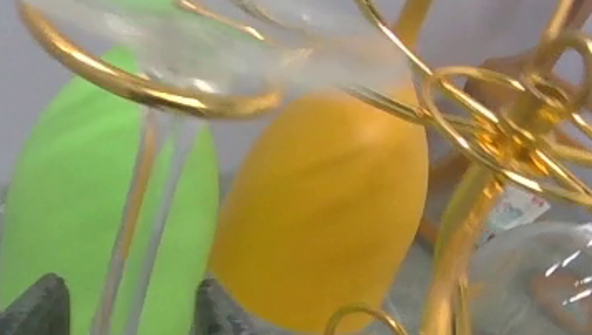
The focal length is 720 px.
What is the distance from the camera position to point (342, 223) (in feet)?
0.949

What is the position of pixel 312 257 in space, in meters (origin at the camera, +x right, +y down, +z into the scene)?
(0.006, 0.037, 0.297)

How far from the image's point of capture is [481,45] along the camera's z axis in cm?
81.9

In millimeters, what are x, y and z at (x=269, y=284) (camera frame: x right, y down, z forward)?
(-12, 50, 308)

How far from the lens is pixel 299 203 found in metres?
0.291

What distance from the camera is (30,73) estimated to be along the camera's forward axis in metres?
0.523

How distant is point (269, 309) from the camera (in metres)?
0.313

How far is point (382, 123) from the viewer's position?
0.929ft

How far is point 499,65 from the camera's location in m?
0.742

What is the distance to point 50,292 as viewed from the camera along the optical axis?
0.428 ft

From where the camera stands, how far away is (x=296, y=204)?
0.956ft

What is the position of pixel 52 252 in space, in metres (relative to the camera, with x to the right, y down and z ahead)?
(-0.087, 0.030, 0.245)
